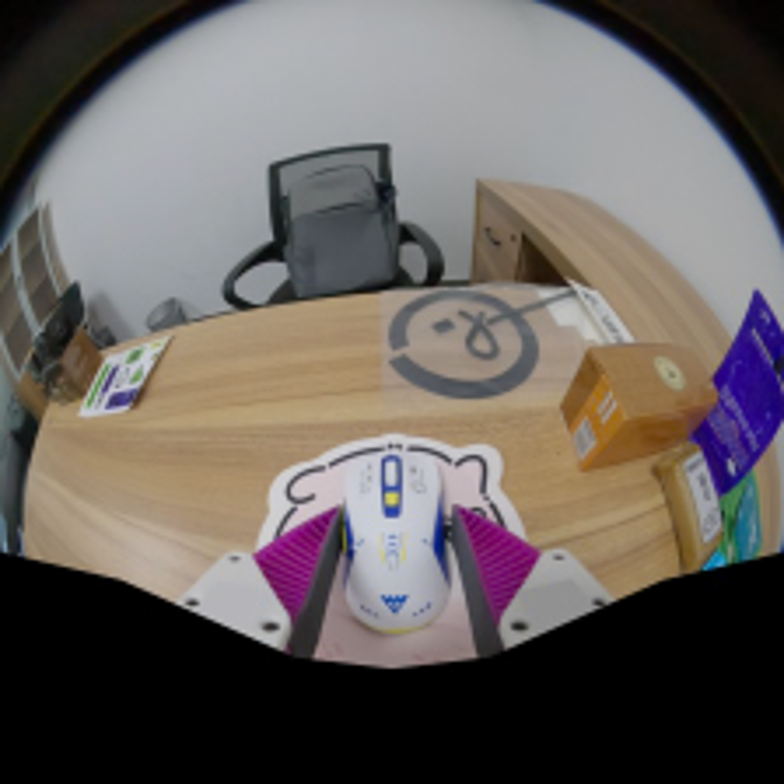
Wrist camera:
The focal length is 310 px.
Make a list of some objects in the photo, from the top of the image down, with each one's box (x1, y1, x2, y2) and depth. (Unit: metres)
1. black office chair: [224, 144, 444, 308]; 0.778 m
2. gray backpack: [284, 164, 399, 298]; 0.775 m
3. gray trash can: [147, 298, 189, 332]; 1.418 m
4. pink mouse pad: [256, 434, 525, 668]; 0.213 m

